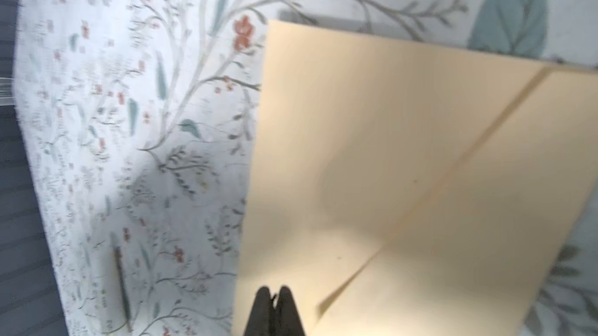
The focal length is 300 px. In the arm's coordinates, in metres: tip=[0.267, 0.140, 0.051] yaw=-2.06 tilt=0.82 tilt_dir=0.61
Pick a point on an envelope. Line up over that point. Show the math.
Envelope: pixel (415, 151)
Spot straight below the gripper: (335, 257)
Error right in the picture: about 0.030 m
Error up in the picture: about 0.044 m
Picture right, in the arm's axes = (cos(yaw), sin(yaw)) = (cos(-2.06), sin(-2.06)) = (-0.470, -0.883)
Picture up, in the arm's axes = (-sin(yaw), cos(yaw)) = (0.883, -0.470)
Move = error right * picture right + error up * picture up = 0.030 * (-0.470, -0.883) + 0.044 * (0.883, -0.470) = (0.025, -0.047) m
Goal = tip + move = (0.267, 0.140) + (0.025, -0.047) = (0.292, 0.093) m
Length of the move = sqrt(0.025^2 + (-0.047)^2) = 0.053 m
Lined up before moving (within 0.02 m)? 0.053 >= 0.02, so no
